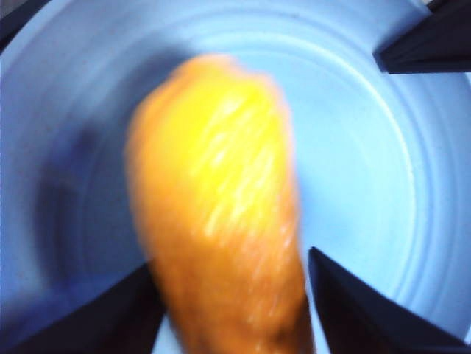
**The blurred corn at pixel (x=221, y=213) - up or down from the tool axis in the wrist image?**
Up

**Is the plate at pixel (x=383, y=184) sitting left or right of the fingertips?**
Right

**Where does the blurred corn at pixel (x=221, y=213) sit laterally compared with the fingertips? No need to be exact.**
6 mm to the left

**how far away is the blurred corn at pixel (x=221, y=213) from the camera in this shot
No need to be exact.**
95 mm

